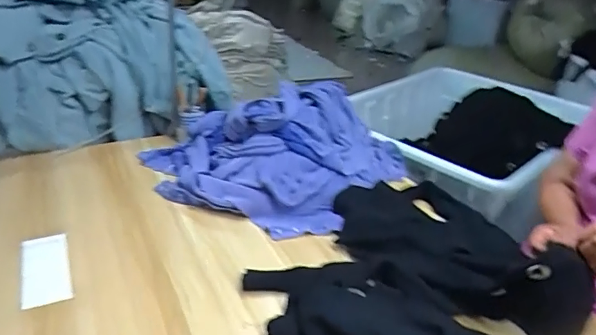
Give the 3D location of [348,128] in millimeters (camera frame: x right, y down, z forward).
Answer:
(130, -100, 1223)

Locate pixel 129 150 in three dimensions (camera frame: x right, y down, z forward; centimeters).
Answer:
(-45.2, -4.5, 123.6)

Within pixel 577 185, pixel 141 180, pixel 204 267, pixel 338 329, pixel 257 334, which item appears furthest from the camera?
pixel 141 180

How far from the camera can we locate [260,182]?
1.037m

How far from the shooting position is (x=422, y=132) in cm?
220.9

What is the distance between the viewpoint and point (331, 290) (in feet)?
2.543

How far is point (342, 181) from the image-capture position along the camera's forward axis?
3.628 ft

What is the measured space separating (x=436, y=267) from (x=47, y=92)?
1.013 metres

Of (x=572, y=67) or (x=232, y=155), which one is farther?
(x=572, y=67)

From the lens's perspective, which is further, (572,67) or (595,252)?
(572,67)

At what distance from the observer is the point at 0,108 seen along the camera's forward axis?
109.6 cm

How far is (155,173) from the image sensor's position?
1165mm

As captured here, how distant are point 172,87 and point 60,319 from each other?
0.706 meters

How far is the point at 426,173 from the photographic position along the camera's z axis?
1.464 metres

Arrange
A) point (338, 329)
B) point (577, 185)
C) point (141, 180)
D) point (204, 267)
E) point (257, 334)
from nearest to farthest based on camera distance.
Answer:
point (338, 329), point (257, 334), point (204, 267), point (577, 185), point (141, 180)

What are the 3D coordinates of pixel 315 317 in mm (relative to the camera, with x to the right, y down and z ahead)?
(26, 223, 706)

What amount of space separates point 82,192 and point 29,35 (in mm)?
485

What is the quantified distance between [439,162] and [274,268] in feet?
2.536

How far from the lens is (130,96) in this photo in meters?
1.279

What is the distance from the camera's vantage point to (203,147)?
1187 mm

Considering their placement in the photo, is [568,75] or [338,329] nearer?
[338,329]

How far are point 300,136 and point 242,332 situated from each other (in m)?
0.499

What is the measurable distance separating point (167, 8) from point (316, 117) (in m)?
0.600
